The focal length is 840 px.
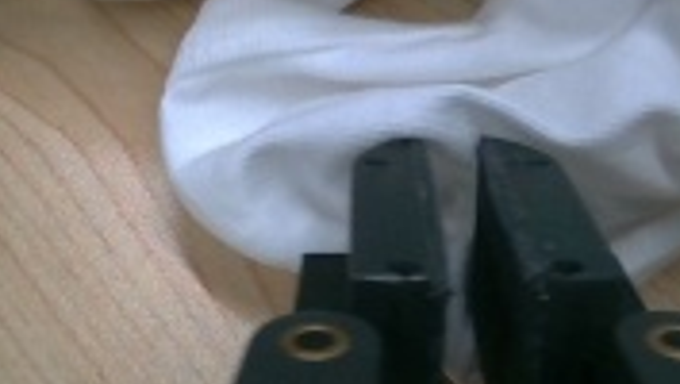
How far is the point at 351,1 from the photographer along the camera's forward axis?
12.5 cm

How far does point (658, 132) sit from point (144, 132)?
0.248 feet

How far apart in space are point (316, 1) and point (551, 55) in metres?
0.038

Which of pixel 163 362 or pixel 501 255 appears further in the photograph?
pixel 163 362

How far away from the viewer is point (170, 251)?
0.120 m

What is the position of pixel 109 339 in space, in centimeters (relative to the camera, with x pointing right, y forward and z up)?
(-3.0, 11.3, -2.0)

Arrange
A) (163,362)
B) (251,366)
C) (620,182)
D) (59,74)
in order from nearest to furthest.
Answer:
1. (251,366)
2. (620,182)
3. (163,362)
4. (59,74)

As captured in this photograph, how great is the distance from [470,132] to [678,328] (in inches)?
1.36

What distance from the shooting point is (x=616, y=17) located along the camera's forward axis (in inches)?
3.63

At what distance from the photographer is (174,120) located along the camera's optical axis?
0.105 metres

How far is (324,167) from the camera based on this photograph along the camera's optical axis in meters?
0.094

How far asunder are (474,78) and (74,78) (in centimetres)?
6.7

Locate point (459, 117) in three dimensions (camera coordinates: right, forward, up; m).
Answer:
(0.014, 0.094, 0.009)

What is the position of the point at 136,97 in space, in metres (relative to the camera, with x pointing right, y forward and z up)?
(-0.032, 0.131, 0.015)

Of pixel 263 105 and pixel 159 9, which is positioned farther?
pixel 159 9

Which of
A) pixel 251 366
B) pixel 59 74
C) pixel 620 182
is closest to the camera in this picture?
pixel 251 366

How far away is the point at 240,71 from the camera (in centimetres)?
10.2

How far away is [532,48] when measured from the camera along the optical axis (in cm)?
9.6

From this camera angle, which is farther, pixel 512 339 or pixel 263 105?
pixel 263 105

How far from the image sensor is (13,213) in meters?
0.121

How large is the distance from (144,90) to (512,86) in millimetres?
62

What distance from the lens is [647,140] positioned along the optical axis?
0.088 meters
